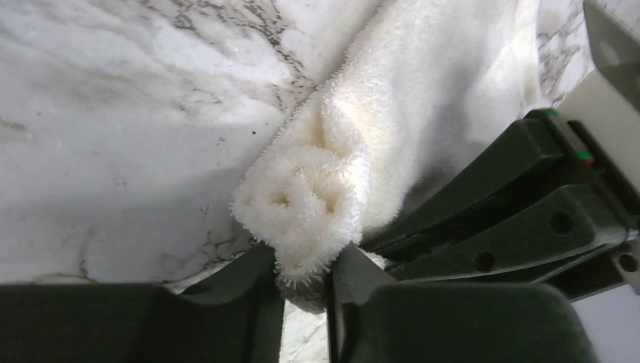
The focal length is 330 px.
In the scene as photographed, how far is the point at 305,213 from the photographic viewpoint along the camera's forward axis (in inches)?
4.47

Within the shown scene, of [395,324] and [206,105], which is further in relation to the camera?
[206,105]

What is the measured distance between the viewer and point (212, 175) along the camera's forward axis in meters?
0.119

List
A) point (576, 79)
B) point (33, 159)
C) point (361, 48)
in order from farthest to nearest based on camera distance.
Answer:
1. point (576, 79)
2. point (361, 48)
3. point (33, 159)

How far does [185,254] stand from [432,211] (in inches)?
4.31

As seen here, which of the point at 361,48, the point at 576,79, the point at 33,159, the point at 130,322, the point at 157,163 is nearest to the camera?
the point at 130,322

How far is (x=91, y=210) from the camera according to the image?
98 mm

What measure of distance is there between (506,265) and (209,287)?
0.112 meters

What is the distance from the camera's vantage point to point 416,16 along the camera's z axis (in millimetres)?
138

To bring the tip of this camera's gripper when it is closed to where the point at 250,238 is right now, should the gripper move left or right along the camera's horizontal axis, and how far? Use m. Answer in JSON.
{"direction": "left", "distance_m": 0.024}

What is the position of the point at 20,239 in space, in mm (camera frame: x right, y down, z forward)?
(-83, 15, 89)

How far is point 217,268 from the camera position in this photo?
139mm

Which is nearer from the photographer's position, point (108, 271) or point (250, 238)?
point (108, 271)

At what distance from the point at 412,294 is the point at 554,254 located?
0.356ft

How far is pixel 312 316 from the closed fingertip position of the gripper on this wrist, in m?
0.084

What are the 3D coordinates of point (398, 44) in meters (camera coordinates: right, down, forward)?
(0.031, -0.059, 0.136)

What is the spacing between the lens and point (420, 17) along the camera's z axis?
140 millimetres

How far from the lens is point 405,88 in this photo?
0.492ft

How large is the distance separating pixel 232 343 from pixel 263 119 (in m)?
0.083

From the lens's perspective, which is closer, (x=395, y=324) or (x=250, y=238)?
(x=395, y=324)

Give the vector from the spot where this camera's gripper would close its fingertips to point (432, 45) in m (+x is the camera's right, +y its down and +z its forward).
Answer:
(0.059, -0.084, 0.003)

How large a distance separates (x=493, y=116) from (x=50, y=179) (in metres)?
0.217

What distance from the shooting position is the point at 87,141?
90 millimetres

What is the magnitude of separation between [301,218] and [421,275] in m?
0.071

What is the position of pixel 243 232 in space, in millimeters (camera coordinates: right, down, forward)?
(-34, 20, 140)

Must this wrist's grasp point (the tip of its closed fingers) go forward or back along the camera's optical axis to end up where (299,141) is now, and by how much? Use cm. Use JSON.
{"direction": "back", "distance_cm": 2.1}

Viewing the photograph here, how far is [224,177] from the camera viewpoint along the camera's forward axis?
12.3 centimetres
